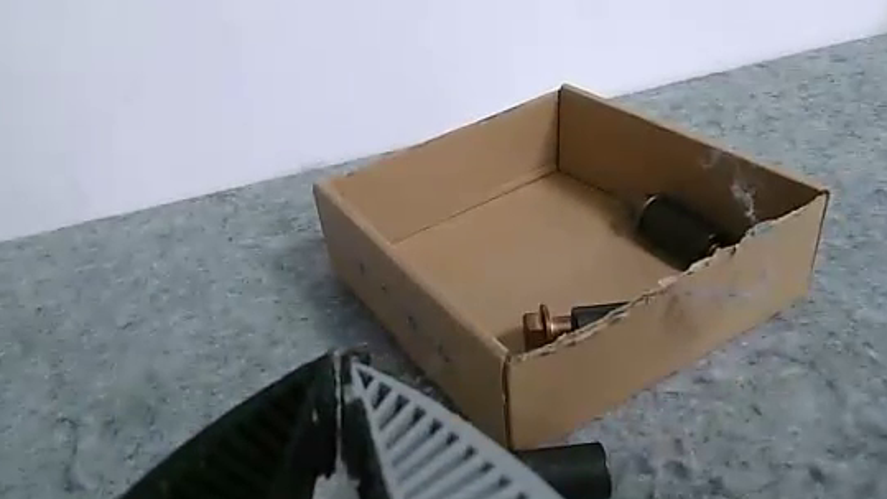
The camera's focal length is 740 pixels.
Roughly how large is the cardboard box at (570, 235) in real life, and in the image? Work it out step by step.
Real size: about 15.9 cm
Edge pixels: (395, 336), (722, 148)
Apparent size = sqrt((722 - 395)^2 + (336 - 148)^2) = 377 px
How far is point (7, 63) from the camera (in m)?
0.41
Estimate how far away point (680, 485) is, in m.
0.24
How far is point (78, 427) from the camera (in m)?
0.31
